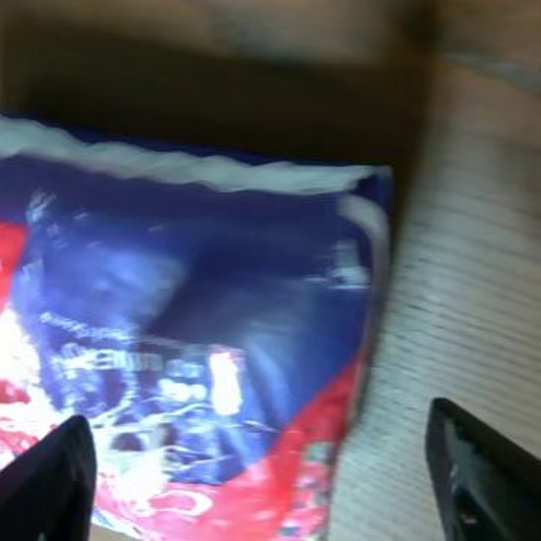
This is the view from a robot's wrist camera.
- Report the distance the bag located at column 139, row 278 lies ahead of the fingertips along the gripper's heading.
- 0.4 in
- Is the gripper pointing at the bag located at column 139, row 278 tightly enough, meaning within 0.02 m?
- no
